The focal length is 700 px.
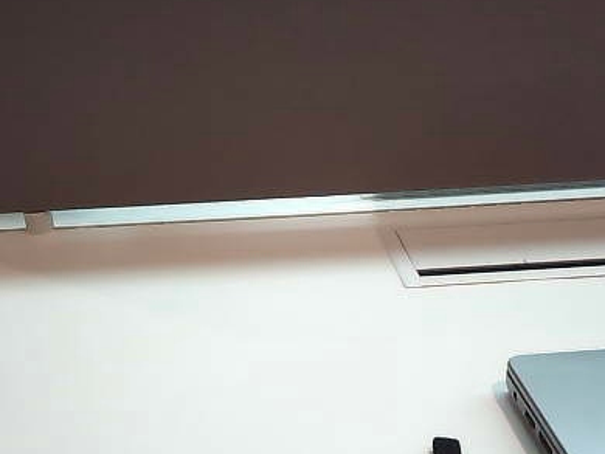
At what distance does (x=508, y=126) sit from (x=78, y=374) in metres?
0.412

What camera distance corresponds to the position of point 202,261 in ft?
1.873

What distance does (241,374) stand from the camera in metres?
0.418

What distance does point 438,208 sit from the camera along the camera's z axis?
0.666 meters

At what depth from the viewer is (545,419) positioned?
0.340 metres

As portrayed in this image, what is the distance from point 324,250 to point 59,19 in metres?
0.272

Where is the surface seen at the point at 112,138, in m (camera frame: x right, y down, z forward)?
(-0.159, -0.074, 0.592)

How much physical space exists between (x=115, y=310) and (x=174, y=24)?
8.92 inches

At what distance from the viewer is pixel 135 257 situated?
58.1cm

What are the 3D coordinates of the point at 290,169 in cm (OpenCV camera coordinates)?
(-1.0, -5.0, 62.1)

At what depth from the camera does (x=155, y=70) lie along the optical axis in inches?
22.45

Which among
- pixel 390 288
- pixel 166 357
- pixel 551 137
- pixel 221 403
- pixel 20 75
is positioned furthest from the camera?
pixel 551 137

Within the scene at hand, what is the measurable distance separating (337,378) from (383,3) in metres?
0.306

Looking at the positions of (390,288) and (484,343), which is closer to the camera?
(484,343)

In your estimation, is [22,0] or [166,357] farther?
[22,0]

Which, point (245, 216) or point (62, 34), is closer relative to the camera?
point (62, 34)

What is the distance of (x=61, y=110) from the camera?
1.895 ft

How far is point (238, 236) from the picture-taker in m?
0.618

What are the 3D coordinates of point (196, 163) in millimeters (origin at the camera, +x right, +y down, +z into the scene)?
(-92, -55, 610)

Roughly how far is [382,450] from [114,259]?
313 millimetres

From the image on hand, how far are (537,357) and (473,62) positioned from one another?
0.952ft

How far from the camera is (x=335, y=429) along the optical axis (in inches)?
14.45

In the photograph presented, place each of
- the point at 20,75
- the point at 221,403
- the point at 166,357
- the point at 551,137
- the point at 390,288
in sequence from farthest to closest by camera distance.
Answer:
the point at 551,137 > the point at 20,75 > the point at 390,288 > the point at 166,357 > the point at 221,403
